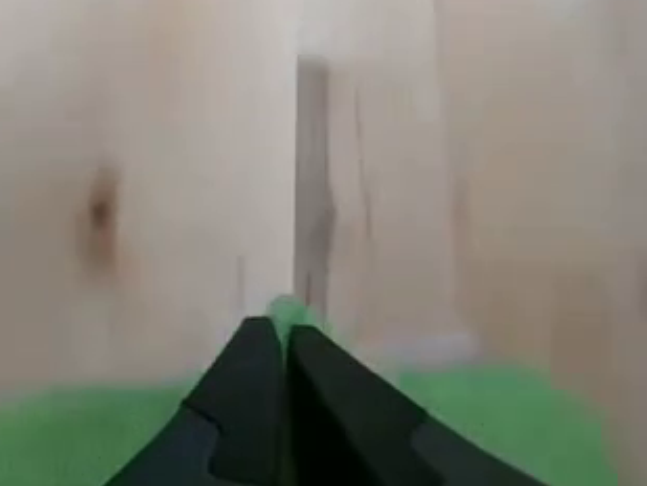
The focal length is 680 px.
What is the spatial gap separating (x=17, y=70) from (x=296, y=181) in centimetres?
7.8

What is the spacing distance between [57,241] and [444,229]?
0.322 feet

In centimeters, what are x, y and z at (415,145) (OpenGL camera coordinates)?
(2.4, 2.6, -18.9)

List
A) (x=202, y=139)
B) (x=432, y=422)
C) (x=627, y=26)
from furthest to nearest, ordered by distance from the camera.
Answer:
(x=627, y=26)
(x=202, y=139)
(x=432, y=422)

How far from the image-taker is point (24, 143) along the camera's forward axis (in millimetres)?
159

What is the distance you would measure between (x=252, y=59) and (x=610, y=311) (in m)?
0.11

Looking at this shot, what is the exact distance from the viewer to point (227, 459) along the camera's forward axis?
0.205 ft

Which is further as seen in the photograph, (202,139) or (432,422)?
(202,139)

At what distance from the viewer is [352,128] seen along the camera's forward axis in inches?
7.29

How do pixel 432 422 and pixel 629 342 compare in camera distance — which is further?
pixel 629 342

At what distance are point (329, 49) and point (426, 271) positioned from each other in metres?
0.07

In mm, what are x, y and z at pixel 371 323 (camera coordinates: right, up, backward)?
(11, -20, -169)

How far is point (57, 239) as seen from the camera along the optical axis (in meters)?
0.15

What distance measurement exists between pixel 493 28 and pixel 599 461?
122 millimetres

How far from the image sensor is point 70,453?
5.32 inches

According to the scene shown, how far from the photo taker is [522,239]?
0.19 meters

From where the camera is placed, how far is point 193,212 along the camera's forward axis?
16.5 cm

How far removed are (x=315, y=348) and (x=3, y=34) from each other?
0.13 m

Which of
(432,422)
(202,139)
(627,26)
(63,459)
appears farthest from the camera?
(627,26)

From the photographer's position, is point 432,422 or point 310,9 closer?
point 432,422

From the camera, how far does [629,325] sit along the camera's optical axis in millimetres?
187

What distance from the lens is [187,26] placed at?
0.18 m

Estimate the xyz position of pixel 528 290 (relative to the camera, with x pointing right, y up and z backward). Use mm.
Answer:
(51, -12, -183)
